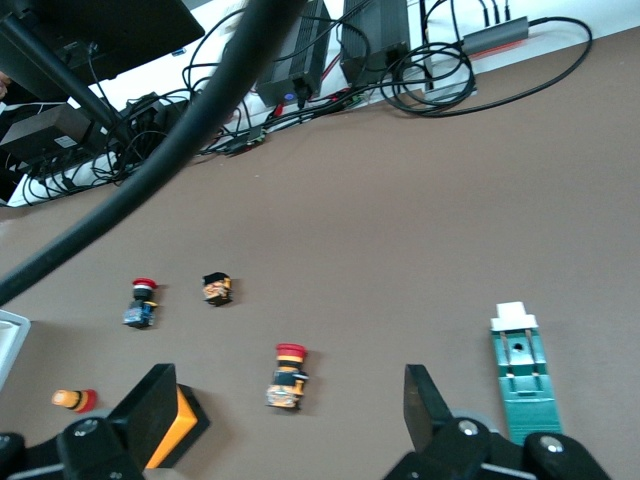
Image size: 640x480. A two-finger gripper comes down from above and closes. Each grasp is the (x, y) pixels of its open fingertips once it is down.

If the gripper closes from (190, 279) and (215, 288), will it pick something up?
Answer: No

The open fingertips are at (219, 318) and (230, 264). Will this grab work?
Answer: Yes

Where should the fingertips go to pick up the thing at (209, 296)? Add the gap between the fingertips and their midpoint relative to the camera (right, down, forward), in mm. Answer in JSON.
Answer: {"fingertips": [[212, 314], [226, 269]], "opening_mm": 74, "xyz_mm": [-159, 72, 598]}

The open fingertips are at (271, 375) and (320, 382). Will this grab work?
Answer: Yes

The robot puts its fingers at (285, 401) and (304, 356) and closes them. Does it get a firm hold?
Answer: No

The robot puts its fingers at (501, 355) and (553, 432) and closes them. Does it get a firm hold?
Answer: No

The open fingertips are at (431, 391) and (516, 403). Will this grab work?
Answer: No

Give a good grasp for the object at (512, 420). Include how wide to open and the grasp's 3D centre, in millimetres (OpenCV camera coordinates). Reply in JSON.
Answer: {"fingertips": [[487, 370], [557, 366]], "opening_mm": 62, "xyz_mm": [194, 121, 375]}

